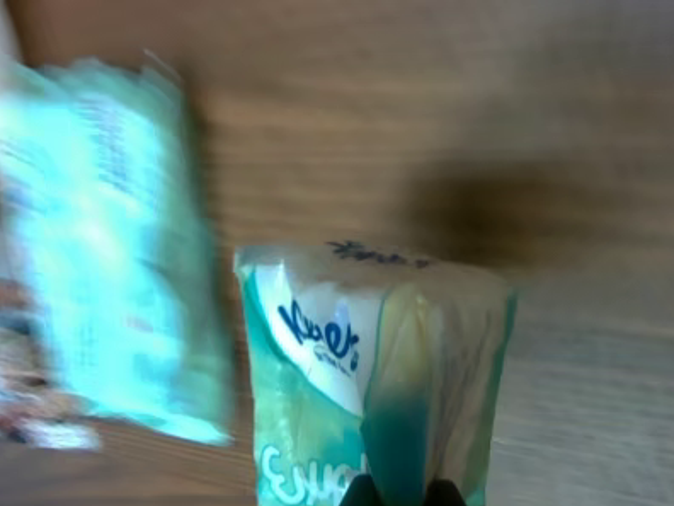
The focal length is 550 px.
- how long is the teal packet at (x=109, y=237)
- around 12.7 centimeters
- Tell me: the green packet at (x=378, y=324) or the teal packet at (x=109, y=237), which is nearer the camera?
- the green packet
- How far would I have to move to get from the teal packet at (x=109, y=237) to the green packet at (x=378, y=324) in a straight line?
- around 13.6 centimeters
